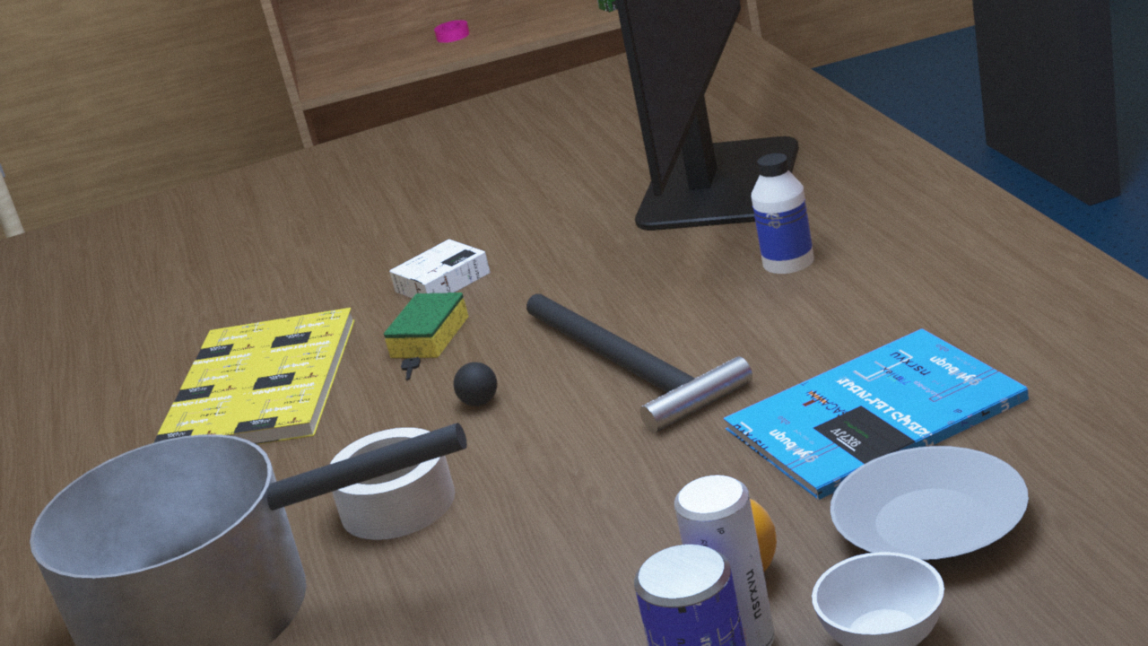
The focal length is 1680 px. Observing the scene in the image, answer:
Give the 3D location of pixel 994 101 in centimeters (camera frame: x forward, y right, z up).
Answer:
(332.0, 83.2, 43.8)

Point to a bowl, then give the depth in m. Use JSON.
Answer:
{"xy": [879, 600], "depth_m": 1.235}

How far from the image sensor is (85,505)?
1.431 meters

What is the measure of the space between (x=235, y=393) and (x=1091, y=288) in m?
0.856

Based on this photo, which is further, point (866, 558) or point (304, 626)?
point (304, 626)

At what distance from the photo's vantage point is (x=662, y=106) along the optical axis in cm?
171.1

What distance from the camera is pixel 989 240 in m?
1.717

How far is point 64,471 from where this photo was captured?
1685 mm

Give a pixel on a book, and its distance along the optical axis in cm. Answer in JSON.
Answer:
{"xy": [874, 410], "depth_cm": 145.8}

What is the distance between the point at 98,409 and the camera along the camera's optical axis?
179.1cm

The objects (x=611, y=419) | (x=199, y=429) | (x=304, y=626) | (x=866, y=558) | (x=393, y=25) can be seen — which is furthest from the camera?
(x=393, y=25)

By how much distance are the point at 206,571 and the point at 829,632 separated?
0.478 m

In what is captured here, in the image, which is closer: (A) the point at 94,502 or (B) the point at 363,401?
(A) the point at 94,502

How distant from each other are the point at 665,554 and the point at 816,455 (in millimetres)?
307

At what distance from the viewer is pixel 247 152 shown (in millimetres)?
3837

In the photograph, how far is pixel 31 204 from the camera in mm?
3794

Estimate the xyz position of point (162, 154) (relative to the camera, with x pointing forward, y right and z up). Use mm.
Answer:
(3802, -933, 382)

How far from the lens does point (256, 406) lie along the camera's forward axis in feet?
5.535

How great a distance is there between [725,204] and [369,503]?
64.8 centimetres
